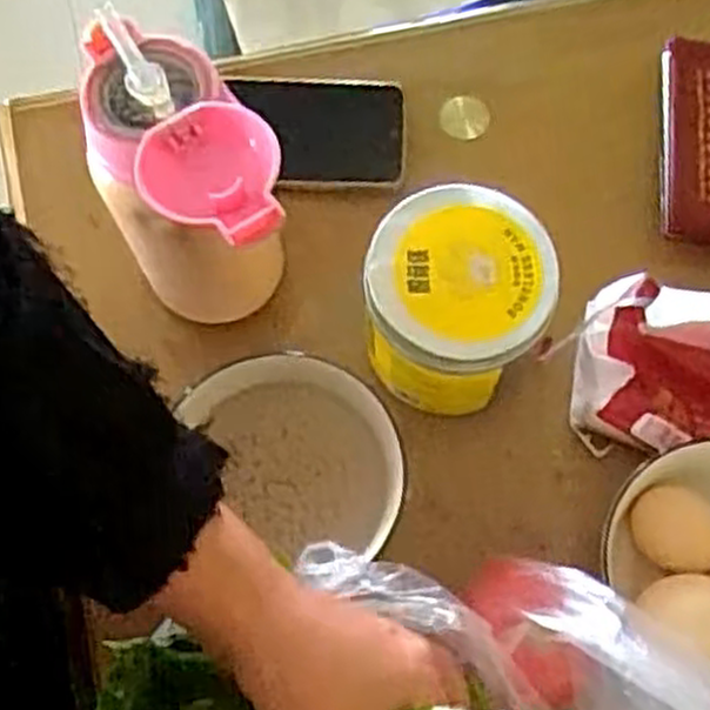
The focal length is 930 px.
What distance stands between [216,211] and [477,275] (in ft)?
0.466

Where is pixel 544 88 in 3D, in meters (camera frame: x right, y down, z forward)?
(0.126, -0.177, 0.612)

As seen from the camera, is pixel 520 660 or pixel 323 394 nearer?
pixel 520 660

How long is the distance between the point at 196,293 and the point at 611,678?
0.300 meters

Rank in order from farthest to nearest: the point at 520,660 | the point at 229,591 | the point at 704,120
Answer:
the point at 704,120
the point at 520,660
the point at 229,591

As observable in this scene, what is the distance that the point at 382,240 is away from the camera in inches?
18.24

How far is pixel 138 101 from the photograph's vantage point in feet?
1.304

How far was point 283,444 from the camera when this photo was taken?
489mm

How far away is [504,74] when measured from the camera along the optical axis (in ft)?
2.009

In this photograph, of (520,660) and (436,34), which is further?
(436,34)

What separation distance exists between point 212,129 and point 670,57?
0.354 metres

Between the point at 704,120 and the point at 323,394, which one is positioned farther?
the point at 704,120

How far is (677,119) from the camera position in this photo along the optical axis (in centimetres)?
58.4

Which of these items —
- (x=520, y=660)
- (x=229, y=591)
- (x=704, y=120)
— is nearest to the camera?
(x=229, y=591)

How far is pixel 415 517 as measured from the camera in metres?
0.518

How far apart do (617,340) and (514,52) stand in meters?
0.232

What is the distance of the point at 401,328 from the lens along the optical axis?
17.80 inches

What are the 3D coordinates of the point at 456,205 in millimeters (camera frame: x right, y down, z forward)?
(51, -76, 468)

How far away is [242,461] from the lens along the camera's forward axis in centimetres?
49.0

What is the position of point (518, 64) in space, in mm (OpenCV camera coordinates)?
(109, -193, 613)

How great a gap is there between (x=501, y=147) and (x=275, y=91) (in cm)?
15.1

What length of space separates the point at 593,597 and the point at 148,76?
11.89 inches

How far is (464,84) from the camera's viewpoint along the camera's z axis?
61.3cm
